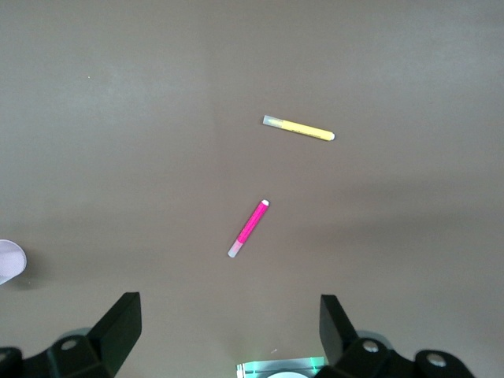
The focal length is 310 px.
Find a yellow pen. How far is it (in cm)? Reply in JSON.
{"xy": [270, 121], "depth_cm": 55.7}
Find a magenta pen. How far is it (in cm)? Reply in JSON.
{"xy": [263, 205], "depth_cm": 59.1}
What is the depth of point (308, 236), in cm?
61.1
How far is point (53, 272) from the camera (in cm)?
63.2
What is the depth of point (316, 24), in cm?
52.3
